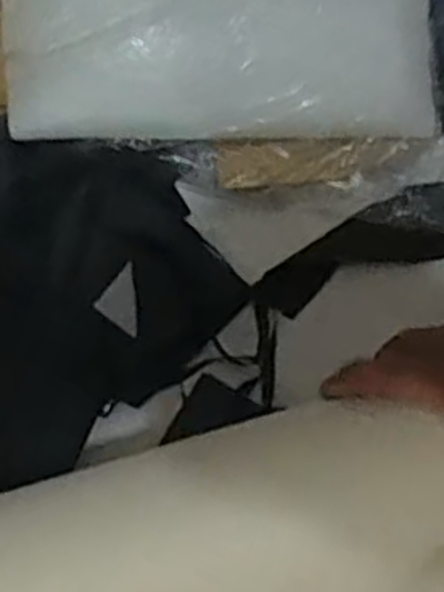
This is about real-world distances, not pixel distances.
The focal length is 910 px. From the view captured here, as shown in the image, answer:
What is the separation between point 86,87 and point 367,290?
27.6 centimetres

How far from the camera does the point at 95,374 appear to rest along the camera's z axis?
2.332 ft

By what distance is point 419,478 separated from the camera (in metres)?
0.463

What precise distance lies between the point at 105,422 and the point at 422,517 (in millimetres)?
309

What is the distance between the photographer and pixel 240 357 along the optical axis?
2.423ft

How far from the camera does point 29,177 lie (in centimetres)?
74.1

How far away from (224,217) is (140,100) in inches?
5.37

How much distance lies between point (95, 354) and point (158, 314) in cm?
6.1

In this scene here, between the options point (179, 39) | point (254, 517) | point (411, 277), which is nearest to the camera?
point (254, 517)

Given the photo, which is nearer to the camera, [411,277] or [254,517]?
[254,517]

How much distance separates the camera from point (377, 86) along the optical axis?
745 millimetres

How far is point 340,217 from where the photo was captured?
2.610 ft

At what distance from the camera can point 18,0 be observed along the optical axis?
0.649 metres

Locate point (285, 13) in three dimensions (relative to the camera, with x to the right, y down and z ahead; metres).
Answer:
(0.050, -0.220, 0.691)

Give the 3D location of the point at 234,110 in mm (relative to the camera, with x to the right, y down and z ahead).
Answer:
(10, -151, 730)

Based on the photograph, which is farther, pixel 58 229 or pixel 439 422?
pixel 58 229

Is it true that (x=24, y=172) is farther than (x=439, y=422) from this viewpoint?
Yes

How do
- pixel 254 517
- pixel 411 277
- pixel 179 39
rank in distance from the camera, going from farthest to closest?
pixel 411 277
pixel 179 39
pixel 254 517

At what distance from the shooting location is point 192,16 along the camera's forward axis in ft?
2.204

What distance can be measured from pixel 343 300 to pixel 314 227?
0.296 feet

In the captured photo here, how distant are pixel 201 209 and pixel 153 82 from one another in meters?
0.131

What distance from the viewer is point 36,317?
70.7 centimetres

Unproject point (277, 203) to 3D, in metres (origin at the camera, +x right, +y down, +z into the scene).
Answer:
(0.048, -0.080, 0.785)
